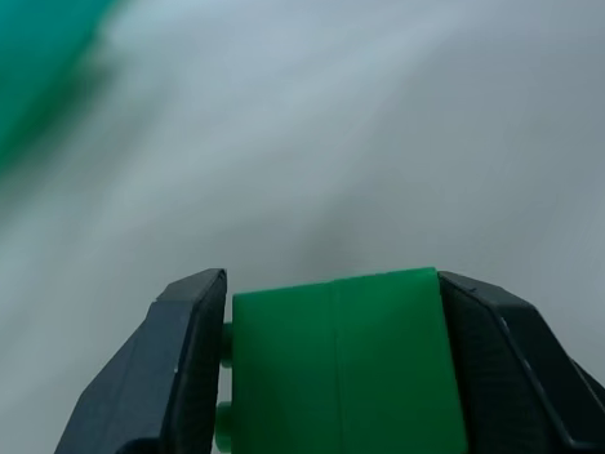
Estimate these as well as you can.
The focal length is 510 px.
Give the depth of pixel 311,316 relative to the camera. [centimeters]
Close to 8.8 cm.

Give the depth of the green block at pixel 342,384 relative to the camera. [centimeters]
Close to 8.2 cm.

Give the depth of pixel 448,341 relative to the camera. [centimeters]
Close to 8.3 cm.

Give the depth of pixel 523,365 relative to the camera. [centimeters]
Close to 6.4 cm.

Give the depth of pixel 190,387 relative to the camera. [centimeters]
Close to 6.6 cm.

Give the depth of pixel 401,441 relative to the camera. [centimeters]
Close to 7.7 cm.

